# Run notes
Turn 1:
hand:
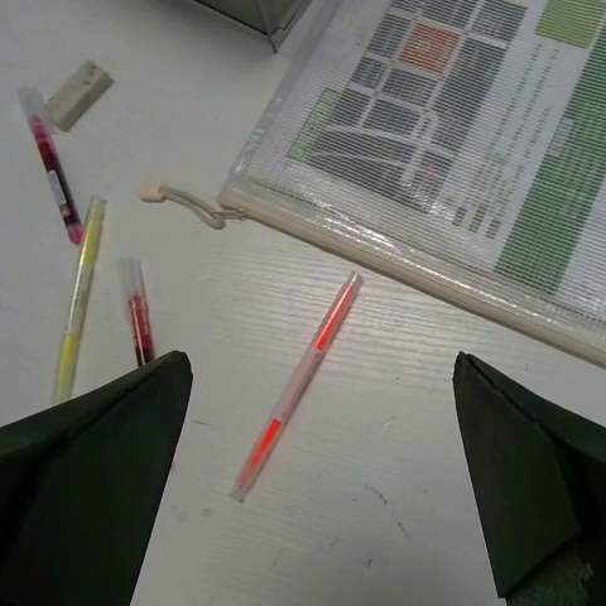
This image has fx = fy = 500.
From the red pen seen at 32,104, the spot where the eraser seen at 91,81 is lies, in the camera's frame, 55mm to the right, 11mm up and 15mm back.
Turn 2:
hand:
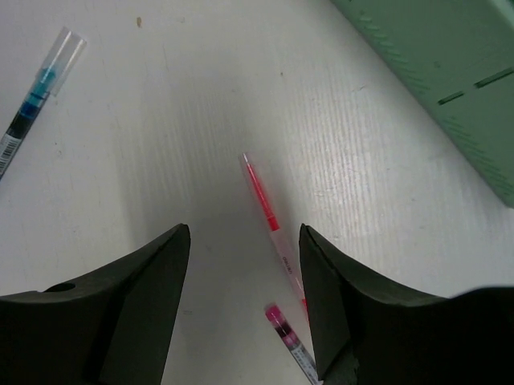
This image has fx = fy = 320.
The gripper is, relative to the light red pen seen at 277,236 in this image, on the left.
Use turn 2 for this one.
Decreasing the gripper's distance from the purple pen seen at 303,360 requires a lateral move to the right.
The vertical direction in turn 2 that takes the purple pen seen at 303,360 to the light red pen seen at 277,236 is up.
